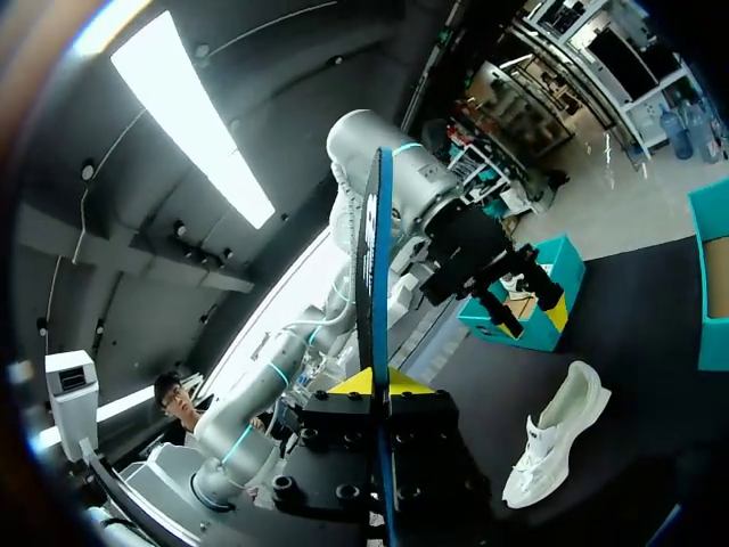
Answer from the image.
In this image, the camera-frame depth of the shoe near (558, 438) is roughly 9.2 in.
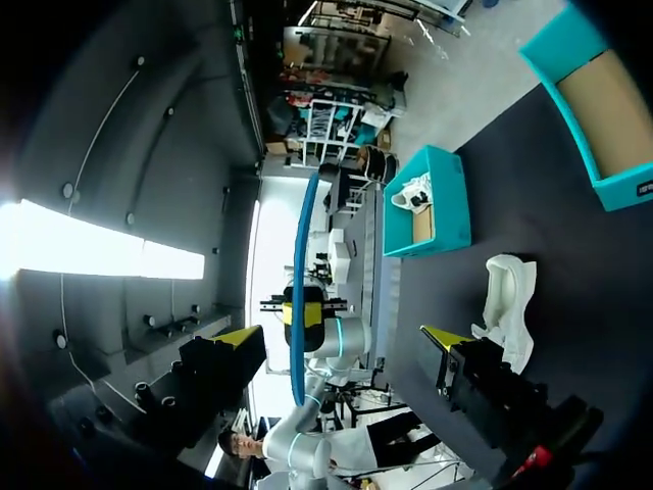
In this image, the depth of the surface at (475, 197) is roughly 20.4 in.
